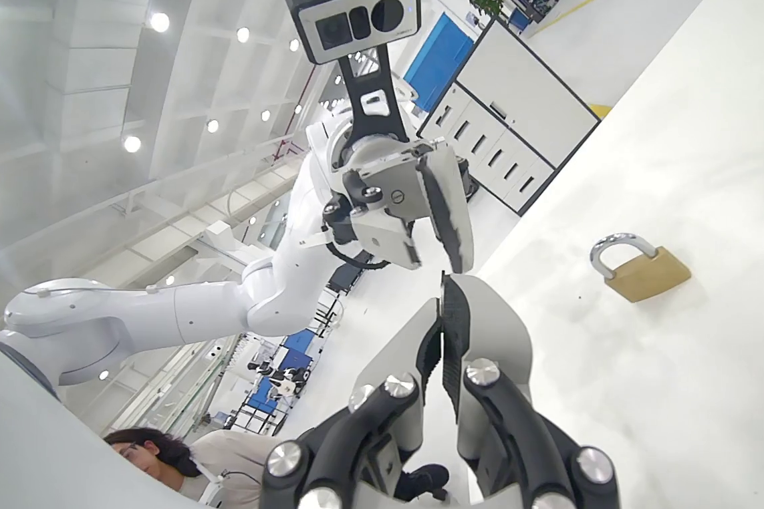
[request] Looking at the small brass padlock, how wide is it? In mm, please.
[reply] 42 millimeters
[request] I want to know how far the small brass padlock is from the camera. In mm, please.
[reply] 207 millimeters
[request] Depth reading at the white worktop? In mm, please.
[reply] 142 millimeters
